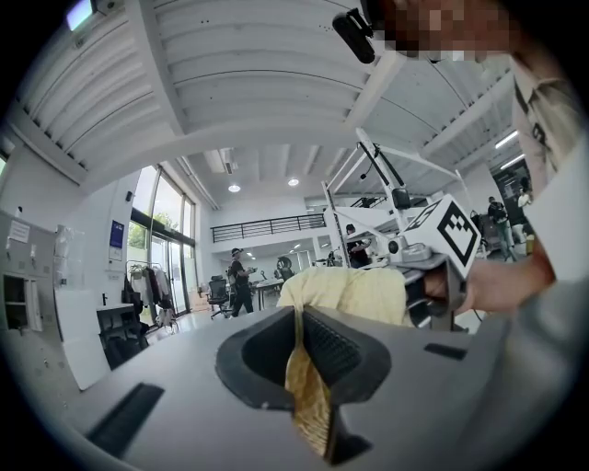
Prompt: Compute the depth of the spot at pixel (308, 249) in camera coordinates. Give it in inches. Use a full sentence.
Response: The depth of the spot at pixel (308, 249) is 313.8 in.

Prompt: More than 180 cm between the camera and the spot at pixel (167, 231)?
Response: yes

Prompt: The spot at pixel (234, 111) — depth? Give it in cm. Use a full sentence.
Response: Relative to the camera, the spot at pixel (234, 111) sits at a depth of 110.8 cm.

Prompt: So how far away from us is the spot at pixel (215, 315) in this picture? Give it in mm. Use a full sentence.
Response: The spot at pixel (215, 315) has a depth from the camera of 3288 mm.

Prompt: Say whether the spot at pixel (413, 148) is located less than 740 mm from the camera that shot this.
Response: no

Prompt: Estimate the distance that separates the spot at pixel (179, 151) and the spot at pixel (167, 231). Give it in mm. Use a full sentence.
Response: The Euclidean distance from the spot at pixel (179, 151) to the spot at pixel (167, 231) measures 3687 mm.

